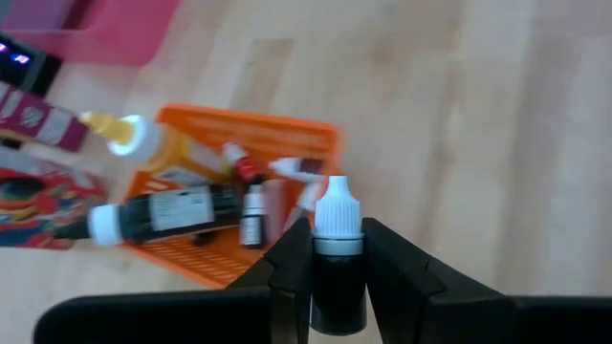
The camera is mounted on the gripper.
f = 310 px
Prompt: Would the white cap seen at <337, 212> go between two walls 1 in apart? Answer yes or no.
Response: yes

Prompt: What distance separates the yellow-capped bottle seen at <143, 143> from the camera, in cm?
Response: 18.4 cm

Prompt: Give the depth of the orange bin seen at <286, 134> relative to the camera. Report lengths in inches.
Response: 8.2 in

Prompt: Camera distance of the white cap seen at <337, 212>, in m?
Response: 0.093 m

